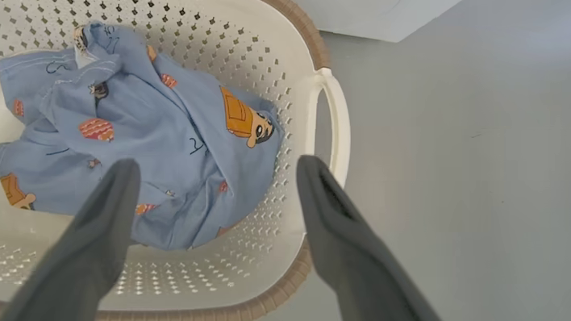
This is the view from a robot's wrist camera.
Point (239, 318) or point (286, 108), which one's closer?
Answer: Should be point (239, 318).
